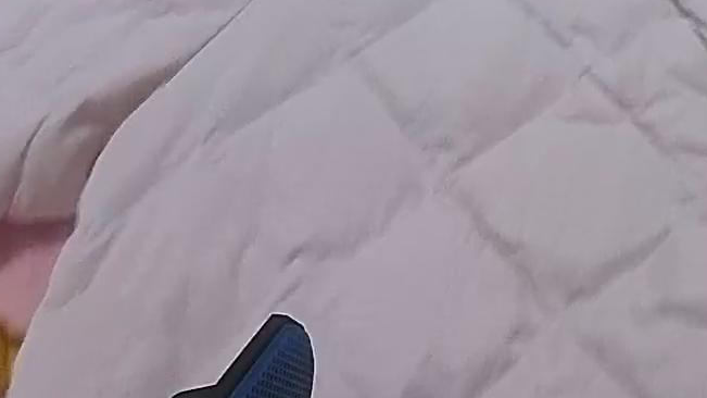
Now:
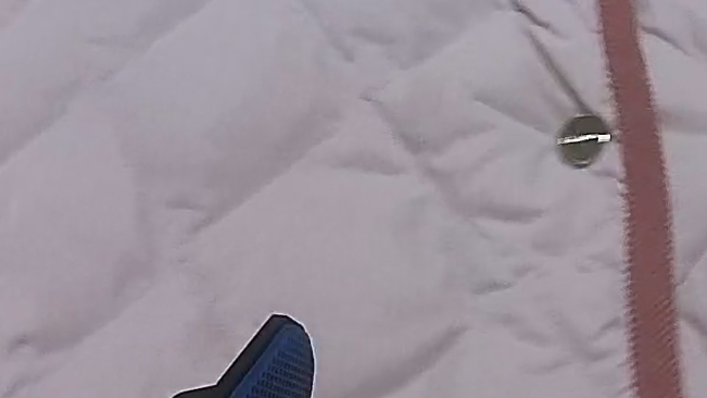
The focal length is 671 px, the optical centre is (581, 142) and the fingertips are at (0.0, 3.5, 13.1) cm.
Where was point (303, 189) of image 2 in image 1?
[542, 135]
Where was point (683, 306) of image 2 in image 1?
out of view
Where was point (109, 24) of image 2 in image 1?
[349, 11]
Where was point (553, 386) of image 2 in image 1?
out of view
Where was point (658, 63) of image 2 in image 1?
out of view
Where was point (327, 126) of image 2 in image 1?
[557, 91]
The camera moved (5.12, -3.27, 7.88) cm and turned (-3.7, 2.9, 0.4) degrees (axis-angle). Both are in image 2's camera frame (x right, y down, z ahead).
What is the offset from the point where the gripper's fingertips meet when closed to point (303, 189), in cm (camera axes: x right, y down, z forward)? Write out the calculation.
Match in image 1: (542, 135)
Lens distortion: too large to triangulate
Depth ≈ 17.6 cm
Right of the camera ≈ -7.8 cm
Down from the camera ≈ 1.3 cm
Offset = (right, down, depth) - fingertips = (-7.8, 1.3, 17.6) - (0.0, 3.5, 13.1) = (-7.8, -2.2, 4.5) cm
Would the fingertips close on that exact spot? no
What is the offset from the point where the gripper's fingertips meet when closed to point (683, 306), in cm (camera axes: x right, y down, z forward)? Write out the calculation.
Match in image 1: out of view, so can't triangulate
Depth ≈ 16.8 cm
Right of the camera = (x - centre x) · depth / focal length = (683 - 581) · 16.8 / 671 = 2.6 cm
Down from the camera = (y - centre y) · depth / focal length = (306 - 142) · 16.8 / 671 = 4.1 cm
Offset = (right, down, depth) - fingertips = (2.6, 4.1, 16.8) - (0.0, 3.5, 13.1) = (2.6, 0.6, 3.7) cm
Would the fingertips close on that exact spot? no
